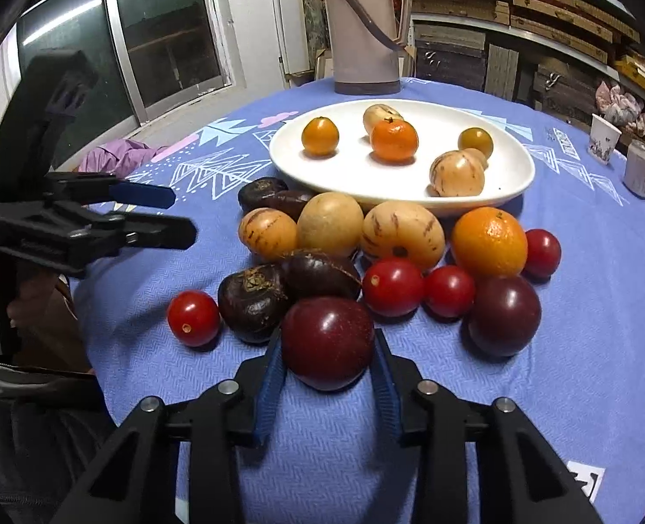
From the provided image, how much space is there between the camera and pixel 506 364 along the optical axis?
0.340ft

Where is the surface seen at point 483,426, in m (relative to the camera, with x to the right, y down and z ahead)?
(0.049, 0.049, 0.058)

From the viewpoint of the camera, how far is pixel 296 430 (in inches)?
3.91

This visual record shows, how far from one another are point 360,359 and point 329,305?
0.03 m

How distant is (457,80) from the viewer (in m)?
1.04

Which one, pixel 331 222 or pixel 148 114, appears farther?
pixel 148 114

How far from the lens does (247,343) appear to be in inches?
5.24

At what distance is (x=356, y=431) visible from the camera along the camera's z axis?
9.6 cm

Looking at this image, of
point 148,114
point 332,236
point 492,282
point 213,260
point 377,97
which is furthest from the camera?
point 148,114

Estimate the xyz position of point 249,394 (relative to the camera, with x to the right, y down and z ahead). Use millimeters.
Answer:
(-23, 41, 74)

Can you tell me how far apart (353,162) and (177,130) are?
4.156 feet

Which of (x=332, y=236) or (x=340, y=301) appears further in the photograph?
(x=332, y=236)

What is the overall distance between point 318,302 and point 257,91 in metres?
1.61

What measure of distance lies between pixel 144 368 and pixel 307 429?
0.337 ft

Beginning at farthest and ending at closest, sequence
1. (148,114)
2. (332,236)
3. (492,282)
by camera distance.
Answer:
(148,114) → (332,236) → (492,282)

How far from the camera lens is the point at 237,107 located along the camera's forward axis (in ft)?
4.18

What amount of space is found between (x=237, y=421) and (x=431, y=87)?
70.8 centimetres

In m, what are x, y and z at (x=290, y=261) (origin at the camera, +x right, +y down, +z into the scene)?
(-0.016, 0.000, 0.129)

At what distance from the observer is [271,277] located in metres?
0.14

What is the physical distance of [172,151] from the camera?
38.0cm

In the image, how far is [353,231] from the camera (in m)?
0.14

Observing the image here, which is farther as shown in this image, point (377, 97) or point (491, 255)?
point (377, 97)

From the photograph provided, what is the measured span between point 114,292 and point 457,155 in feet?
0.95
